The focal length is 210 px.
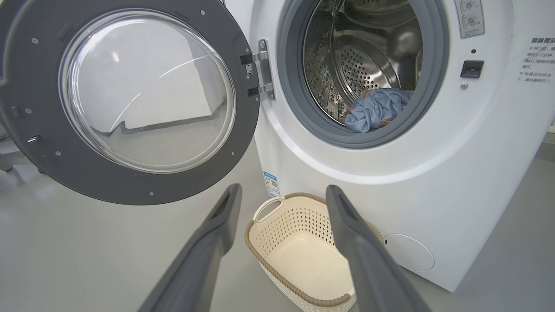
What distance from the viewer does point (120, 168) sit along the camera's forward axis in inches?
15.82

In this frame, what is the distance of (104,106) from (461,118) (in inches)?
22.51

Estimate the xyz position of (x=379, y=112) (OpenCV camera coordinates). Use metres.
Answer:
(0.232, -0.098, 0.481)

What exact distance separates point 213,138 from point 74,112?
247 millimetres

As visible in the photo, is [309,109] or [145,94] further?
[309,109]

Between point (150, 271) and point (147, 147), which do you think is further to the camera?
point (150, 271)

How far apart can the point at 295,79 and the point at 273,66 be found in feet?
0.20

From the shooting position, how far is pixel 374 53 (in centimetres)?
65.0

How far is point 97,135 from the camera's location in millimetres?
365

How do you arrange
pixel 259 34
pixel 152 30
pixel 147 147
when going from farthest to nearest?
1. pixel 259 34
2. pixel 147 147
3. pixel 152 30

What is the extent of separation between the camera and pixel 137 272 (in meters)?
0.60

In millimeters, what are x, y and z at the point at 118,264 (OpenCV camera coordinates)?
(-488, 336, 633)

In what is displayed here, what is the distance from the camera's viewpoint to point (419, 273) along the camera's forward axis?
46.3cm

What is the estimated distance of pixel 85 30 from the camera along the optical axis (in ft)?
1.02

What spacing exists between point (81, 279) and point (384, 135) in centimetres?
90.3

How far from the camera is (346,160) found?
0.49 meters

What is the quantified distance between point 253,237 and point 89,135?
1.293ft

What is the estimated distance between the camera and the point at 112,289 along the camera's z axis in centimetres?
55.6

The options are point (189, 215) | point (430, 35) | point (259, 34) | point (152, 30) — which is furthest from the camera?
point (189, 215)

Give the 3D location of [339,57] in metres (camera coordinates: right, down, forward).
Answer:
(0.203, -0.319, 0.686)

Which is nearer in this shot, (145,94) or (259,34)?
(145,94)

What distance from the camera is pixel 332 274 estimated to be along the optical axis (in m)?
0.52

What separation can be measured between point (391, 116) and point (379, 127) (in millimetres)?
34
